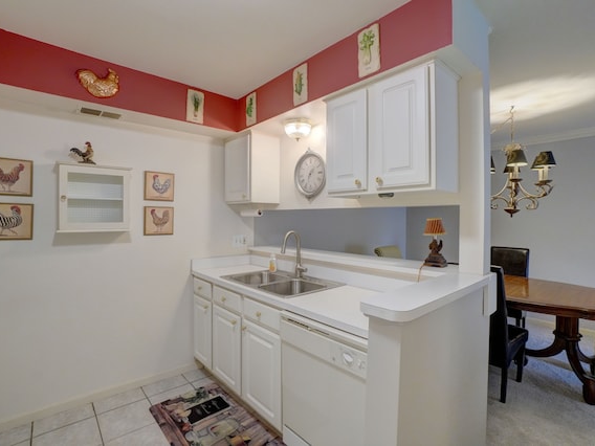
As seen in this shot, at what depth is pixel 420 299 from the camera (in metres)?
1.13

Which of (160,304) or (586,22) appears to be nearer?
(586,22)

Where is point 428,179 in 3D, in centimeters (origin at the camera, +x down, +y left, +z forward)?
(-21, -64, 147)

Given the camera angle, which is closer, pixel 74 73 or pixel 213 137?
pixel 74 73

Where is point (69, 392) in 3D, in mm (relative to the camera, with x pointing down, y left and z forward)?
(1226, 1651, 2168)

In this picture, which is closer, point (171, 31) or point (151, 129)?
point (171, 31)

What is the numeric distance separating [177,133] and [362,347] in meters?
2.31

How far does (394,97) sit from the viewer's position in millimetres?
1590

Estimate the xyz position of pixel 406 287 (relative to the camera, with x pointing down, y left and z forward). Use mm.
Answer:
(283, -480, 1328)

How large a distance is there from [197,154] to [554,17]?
260 cm

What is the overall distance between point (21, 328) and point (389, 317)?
241cm

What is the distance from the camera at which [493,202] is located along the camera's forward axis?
15.1ft

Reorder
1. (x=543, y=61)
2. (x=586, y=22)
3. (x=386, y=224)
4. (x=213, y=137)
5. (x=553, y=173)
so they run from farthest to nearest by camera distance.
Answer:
(x=386, y=224)
(x=553, y=173)
(x=213, y=137)
(x=543, y=61)
(x=586, y=22)

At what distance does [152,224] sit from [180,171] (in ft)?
1.73

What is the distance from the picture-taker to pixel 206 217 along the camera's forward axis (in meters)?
2.81

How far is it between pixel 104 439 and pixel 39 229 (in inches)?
56.0

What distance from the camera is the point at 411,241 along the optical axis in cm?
559

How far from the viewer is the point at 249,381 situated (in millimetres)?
1969

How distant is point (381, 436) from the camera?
1.06 meters

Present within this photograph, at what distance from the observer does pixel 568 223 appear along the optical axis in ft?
12.6

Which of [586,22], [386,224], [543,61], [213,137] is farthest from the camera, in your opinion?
[386,224]

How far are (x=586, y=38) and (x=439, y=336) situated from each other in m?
2.04

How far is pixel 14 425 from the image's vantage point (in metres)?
1.95
